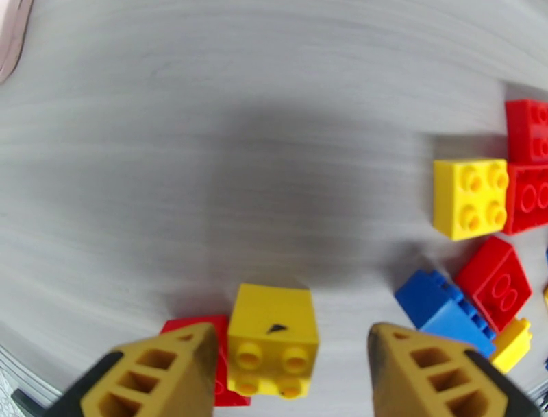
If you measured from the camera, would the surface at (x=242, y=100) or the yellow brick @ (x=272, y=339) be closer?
The yellow brick @ (x=272, y=339) is in front.
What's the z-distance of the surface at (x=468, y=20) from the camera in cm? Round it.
Depth: 10 cm.
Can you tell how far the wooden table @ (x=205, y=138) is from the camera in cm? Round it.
That's 11 cm.
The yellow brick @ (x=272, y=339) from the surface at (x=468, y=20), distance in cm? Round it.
Looks like 17 cm.
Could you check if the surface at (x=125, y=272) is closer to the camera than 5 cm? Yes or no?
No.
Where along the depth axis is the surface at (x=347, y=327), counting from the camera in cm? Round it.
The depth is 13 cm.
